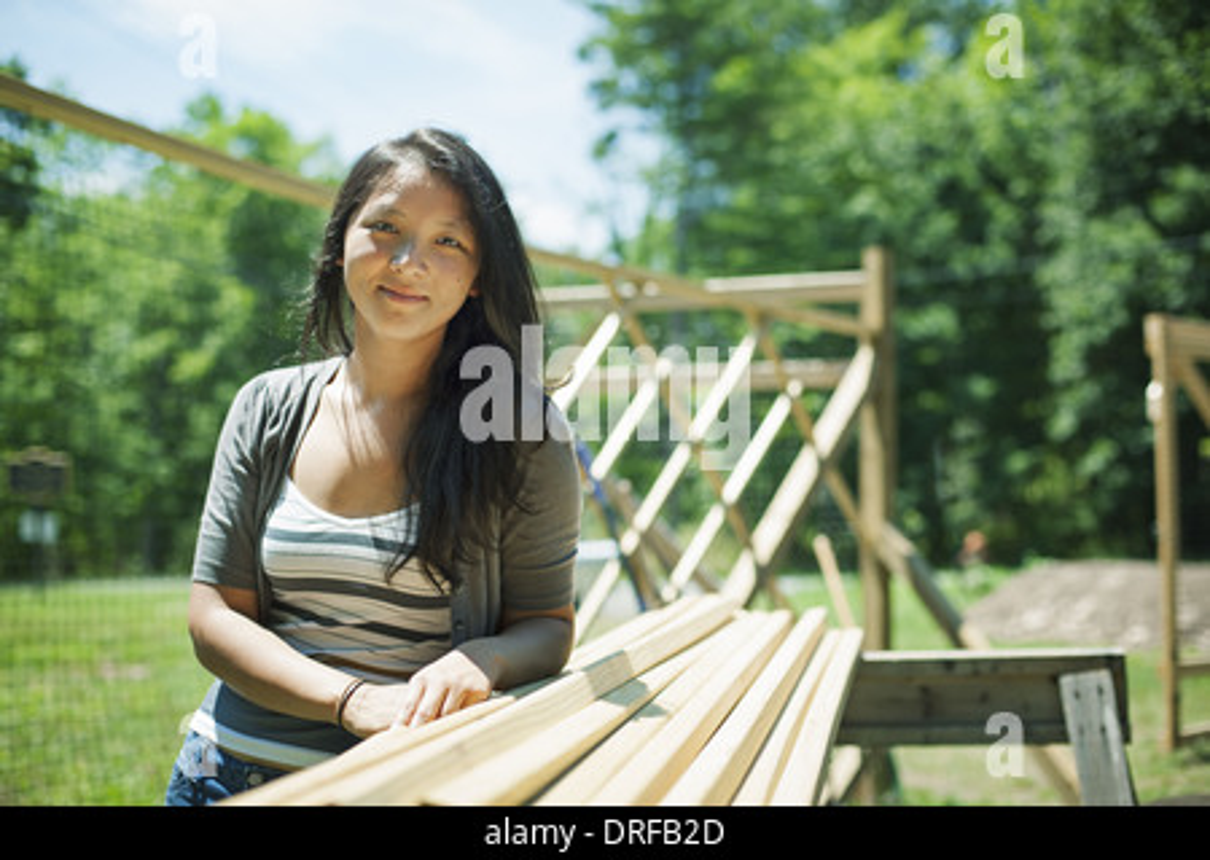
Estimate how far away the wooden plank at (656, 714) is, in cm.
122.0
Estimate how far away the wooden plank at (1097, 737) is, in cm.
246.9
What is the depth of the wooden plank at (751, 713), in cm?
135.7
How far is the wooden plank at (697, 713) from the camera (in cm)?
127.0
